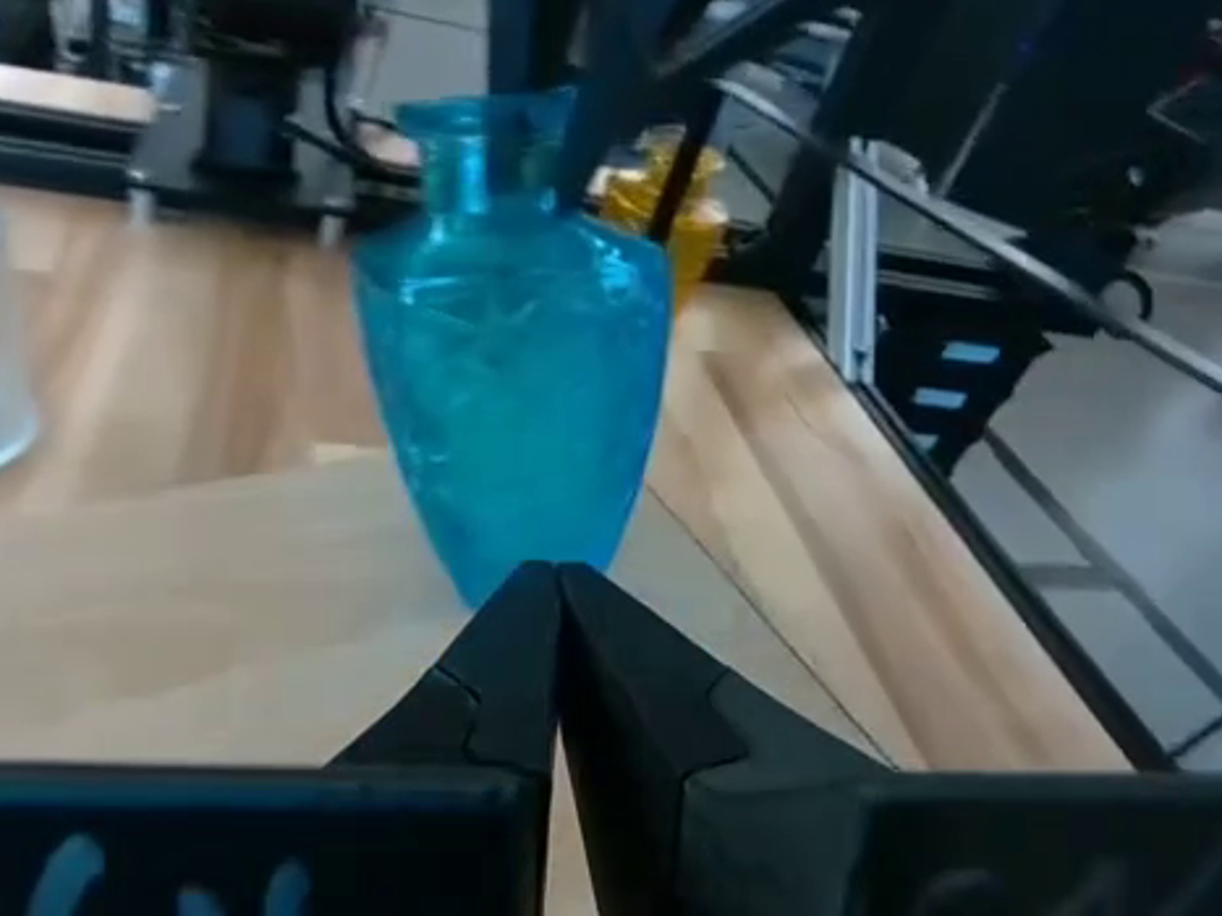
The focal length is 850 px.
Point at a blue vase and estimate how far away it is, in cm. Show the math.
Pixel: (508, 291)
Endpoints: (371, 367), (667, 314)
Size in the image = √((667 - 371)² + (367 - 314)²) = 301 px
True size ≈ 7.2 cm
Depth = focal length · true size / size in the image = 850 · 7.2 / 301 = 20.3 cm
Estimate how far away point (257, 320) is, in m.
0.431
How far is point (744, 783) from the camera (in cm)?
5.6
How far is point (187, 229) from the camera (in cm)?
48.5
